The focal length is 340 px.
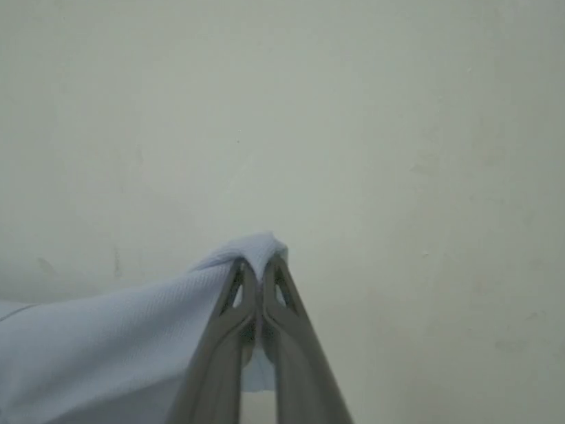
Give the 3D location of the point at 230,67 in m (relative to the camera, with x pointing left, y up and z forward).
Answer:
(0.030, 0.083, 0.196)

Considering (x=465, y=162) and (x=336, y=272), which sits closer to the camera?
(x=465, y=162)

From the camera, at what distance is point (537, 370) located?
0.875ft

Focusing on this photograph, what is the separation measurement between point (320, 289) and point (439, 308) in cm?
8.6

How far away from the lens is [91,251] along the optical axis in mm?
245

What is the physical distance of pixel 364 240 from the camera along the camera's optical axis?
0.230 metres

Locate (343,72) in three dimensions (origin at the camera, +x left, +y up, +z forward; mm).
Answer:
(-34, 80, 199)

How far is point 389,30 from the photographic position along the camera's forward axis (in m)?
0.221

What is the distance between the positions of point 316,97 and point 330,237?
90mm

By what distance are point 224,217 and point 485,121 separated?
0.545ft

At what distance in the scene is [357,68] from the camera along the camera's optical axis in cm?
20.0

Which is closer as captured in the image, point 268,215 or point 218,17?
point 218,17

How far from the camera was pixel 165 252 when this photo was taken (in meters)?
0.242

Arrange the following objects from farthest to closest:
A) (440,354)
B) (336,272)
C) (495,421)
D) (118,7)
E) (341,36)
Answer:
(495,421), (440,354), (336,272), (341,36), (118,7)

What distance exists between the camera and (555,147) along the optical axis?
20.1 cm

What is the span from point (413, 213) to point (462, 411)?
19.4 centimetres

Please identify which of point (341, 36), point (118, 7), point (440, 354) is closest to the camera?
point (118, 7)

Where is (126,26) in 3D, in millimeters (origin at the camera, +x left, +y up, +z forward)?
(89, 107, 190)

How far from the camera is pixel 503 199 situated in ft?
0.704

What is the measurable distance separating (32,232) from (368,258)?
9.71 inches

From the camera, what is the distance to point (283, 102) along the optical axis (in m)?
0.201

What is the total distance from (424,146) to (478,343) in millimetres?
160
